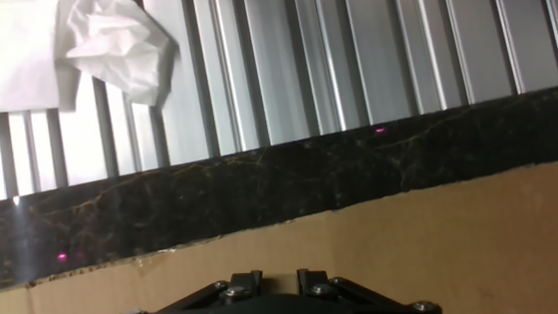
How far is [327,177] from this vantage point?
0.343 m

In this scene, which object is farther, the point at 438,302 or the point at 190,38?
the point at 190,38

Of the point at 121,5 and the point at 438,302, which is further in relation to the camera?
the point at 121,5

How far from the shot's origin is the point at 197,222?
0.343 m

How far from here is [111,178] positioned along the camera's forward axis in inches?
13.73

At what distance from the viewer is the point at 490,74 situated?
347 millimetres

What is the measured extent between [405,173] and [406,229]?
4.2cm

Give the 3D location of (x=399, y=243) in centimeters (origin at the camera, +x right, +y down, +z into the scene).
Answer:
(8.9, 6.4, 33.1)

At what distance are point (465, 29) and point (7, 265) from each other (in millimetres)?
395

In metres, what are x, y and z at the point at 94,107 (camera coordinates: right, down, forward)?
(-0.144, -0.039, 0.355)

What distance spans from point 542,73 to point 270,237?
9.63 inches

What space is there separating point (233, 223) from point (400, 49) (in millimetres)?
187

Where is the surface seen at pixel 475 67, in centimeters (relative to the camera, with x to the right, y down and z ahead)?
(15.3, -7.0, 34.8)

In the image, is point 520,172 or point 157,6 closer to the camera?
point 520,172

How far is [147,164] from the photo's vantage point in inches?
13.76

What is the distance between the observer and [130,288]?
335mm

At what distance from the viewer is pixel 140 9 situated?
1.166 feet

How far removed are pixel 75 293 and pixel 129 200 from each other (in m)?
0.076

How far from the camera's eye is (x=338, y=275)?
330mm

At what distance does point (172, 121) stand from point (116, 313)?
148 mm

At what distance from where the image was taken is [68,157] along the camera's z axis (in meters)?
0.352
